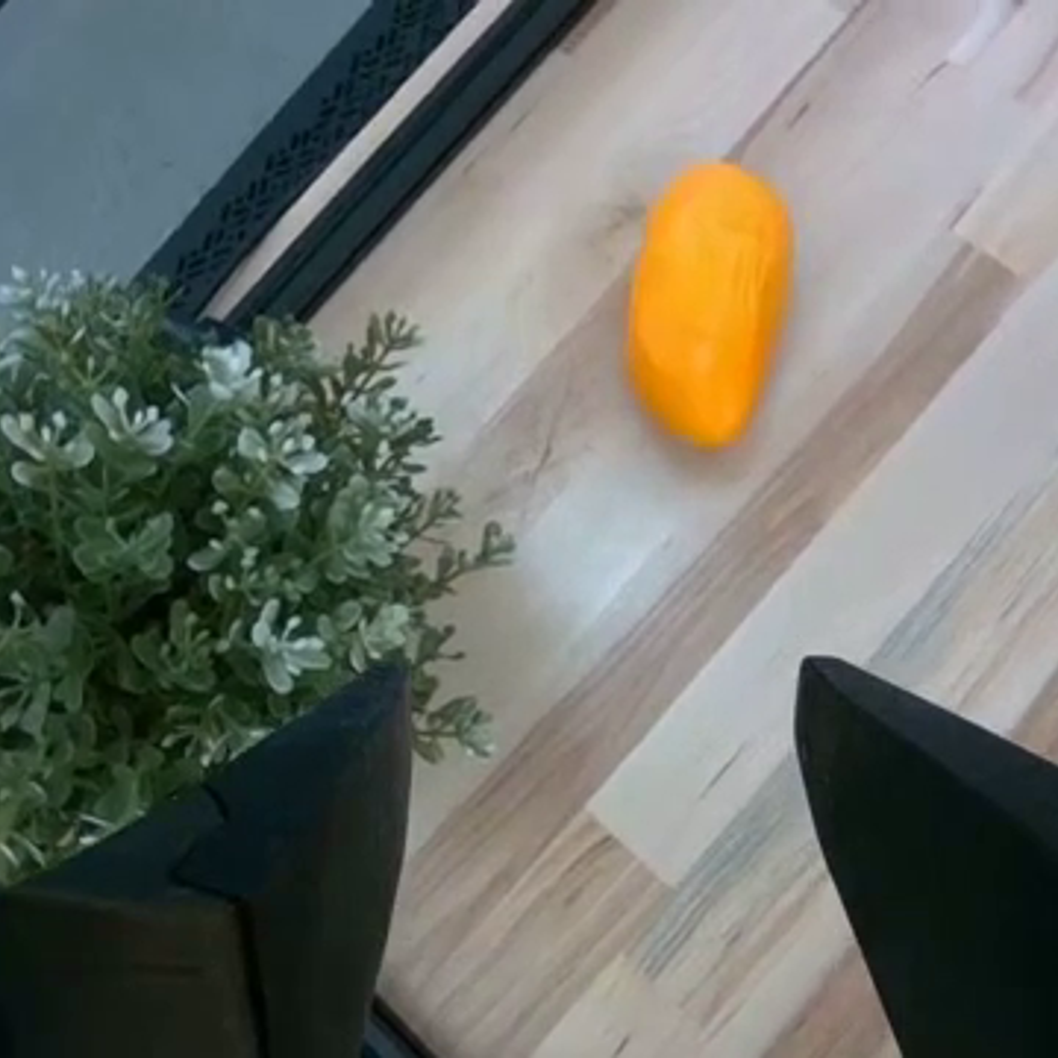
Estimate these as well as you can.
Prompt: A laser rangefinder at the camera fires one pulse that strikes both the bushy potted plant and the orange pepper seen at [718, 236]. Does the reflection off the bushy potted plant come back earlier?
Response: Yes.

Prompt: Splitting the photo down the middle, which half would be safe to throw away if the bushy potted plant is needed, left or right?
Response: Right.

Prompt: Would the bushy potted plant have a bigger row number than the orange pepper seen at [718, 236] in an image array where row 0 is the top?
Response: Yes.

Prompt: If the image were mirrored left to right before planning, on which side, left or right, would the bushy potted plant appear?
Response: Right.

